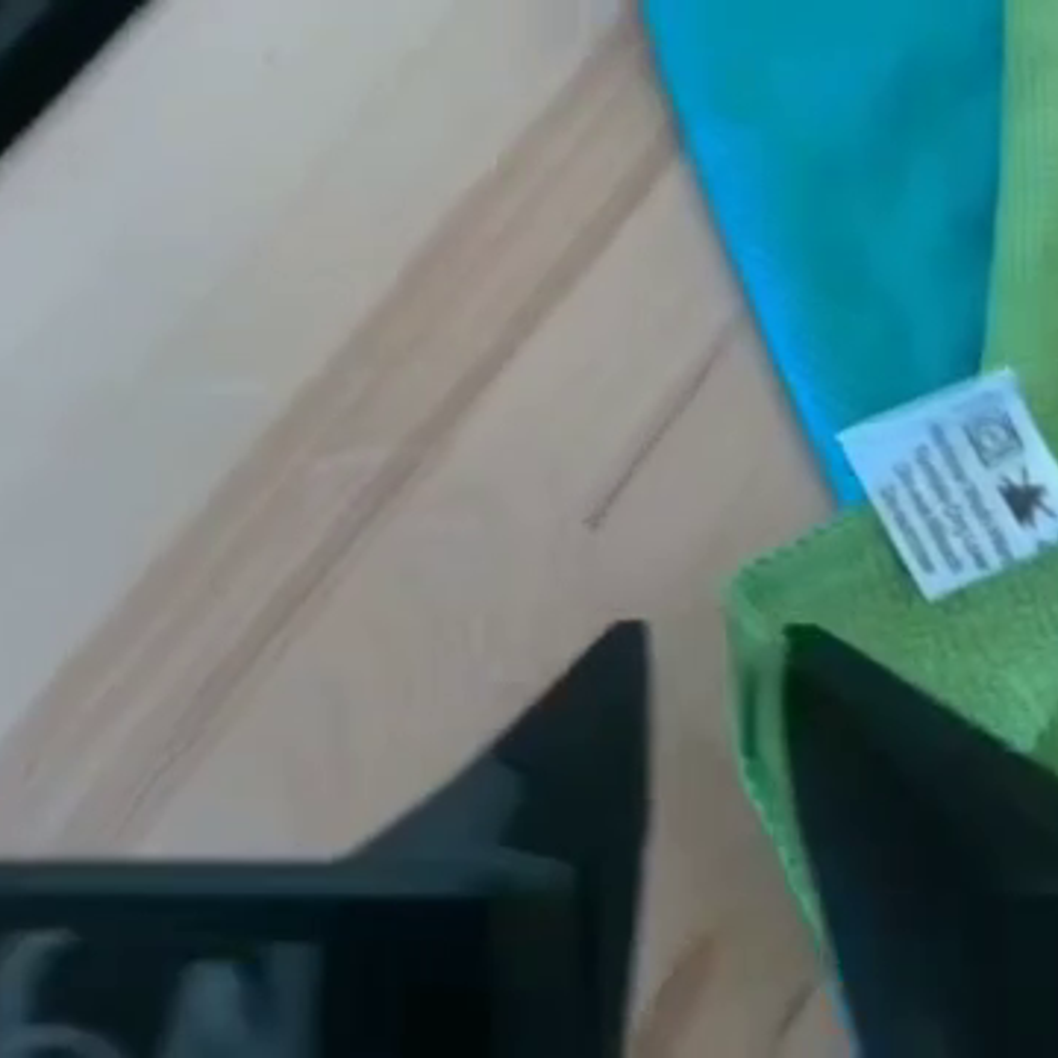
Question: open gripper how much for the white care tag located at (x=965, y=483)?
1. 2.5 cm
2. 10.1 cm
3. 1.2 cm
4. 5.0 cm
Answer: 1

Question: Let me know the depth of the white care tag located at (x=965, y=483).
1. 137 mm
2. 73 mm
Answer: 1

